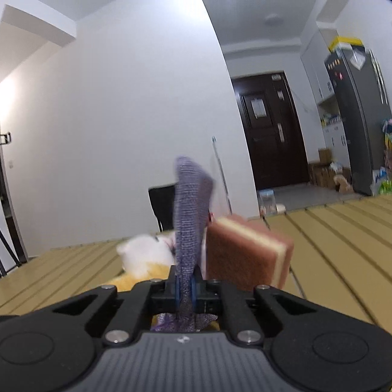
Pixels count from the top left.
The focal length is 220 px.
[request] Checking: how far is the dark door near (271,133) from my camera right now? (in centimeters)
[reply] About 379 cm
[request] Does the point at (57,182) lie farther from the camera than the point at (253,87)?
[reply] No
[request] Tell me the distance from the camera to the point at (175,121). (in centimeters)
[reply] About 175 cm
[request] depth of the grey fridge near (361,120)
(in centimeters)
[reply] About 191 cm
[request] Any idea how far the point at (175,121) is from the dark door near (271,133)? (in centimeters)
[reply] About 260 cm
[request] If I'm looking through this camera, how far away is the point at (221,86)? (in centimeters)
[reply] About 166 cm
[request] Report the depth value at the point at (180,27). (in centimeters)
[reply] About 161 cm
